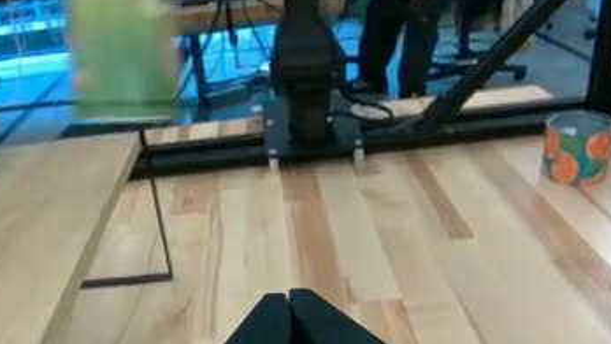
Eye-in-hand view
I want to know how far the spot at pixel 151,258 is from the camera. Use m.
About 0.558 m.
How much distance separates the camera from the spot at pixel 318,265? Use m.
About 0.534 m.
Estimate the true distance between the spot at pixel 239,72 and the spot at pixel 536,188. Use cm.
About 284.0 cm.
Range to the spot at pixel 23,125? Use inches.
About 136.0 in.
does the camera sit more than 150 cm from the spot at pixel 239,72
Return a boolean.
True
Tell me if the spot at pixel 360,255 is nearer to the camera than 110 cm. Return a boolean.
True
